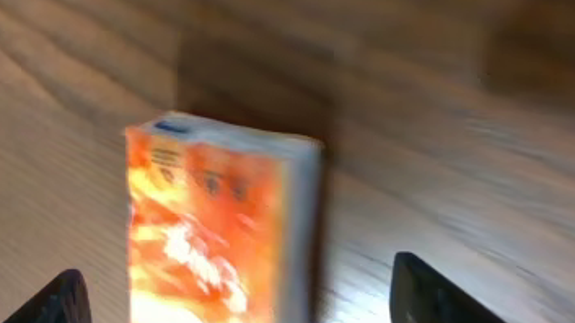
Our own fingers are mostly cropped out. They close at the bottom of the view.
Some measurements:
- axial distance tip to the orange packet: 4.1cm
